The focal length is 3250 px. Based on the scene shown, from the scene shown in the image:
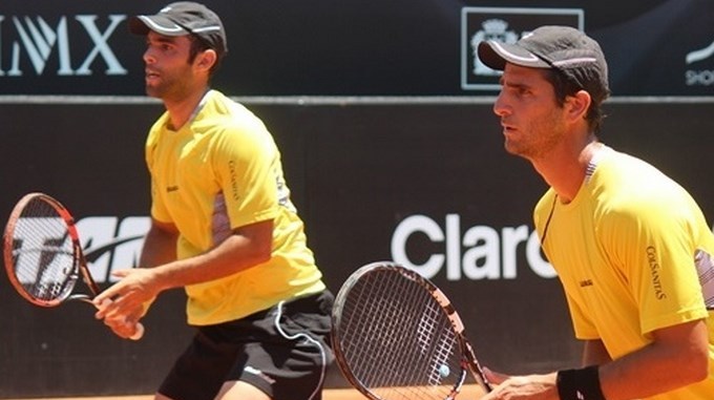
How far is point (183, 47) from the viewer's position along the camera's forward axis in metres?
11.6

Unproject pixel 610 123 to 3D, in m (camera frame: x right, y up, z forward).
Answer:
(1.43, 0.43, 18.37)

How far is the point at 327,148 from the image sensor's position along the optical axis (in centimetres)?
1781

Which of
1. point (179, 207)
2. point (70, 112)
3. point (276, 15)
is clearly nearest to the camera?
point (179, 207)

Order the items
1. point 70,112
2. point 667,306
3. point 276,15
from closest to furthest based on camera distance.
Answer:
point 667,306 → point 70,112 → point 276,15

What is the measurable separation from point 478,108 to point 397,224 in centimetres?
84

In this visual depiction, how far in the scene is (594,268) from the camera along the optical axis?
25.2ft

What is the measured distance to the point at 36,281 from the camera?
1187cm

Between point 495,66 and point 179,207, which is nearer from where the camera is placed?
point 495,66

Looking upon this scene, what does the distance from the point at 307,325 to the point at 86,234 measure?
19.8 ft

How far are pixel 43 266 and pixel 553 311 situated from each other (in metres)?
6.29

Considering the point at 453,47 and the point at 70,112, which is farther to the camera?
the point at 453,47

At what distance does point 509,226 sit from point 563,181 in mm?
10199

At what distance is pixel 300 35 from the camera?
20750 millimetres

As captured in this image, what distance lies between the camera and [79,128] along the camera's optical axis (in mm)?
17266

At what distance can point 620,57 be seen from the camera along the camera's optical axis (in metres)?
21.4

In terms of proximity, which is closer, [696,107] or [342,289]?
[342,289]

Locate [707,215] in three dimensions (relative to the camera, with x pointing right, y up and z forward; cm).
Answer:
(200, -9, 1856)

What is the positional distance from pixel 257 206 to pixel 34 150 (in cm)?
638

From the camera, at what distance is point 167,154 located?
11.5 metres

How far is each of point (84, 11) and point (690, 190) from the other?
13.3ft

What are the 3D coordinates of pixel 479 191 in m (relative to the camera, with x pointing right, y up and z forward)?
(0.68, 0.05, 18.11)

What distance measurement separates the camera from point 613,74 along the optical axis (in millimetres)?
21312
